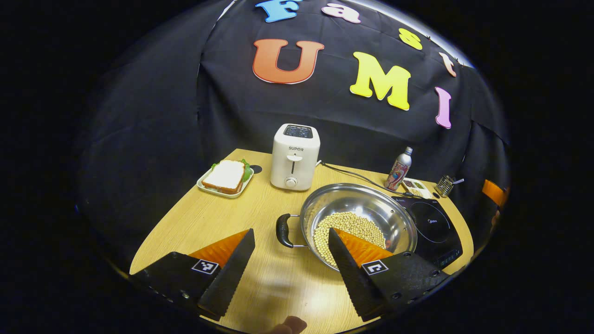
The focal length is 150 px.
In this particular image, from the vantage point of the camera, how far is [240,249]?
100mm

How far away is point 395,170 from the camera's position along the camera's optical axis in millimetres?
454

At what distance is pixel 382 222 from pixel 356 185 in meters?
0.13

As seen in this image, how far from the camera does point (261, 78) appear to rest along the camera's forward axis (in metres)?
0.51

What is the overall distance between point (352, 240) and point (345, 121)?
63.1 cm

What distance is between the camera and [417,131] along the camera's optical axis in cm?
58.4

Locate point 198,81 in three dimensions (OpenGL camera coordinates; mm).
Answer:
(-434, 445, -442)

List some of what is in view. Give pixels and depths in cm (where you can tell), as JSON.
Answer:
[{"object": "bottle", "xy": [399, 169], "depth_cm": 43.9}, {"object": "black induction cooktop", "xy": [431, 225]}, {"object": "tray", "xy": [232, 195], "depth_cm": 33.8}, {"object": "white toaster", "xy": [294, 158], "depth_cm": 35.1}, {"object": "steel pot", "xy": [371, 206], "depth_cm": 33.8}, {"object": "wooden table", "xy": [209, 222], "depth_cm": 26.4}]

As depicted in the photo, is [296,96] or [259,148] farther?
[259,148]

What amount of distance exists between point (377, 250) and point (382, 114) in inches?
28.72

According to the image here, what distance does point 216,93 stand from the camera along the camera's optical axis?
514 mm

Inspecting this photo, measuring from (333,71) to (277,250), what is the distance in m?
0.74

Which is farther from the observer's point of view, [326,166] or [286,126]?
[326,166]

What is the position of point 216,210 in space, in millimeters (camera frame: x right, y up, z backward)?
(-188, -108, -301)

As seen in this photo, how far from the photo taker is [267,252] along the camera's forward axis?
9.29 inches

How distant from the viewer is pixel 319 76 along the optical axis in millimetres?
520

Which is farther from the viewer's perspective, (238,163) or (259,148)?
(259,148)

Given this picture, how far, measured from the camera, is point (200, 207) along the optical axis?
294 millimetres
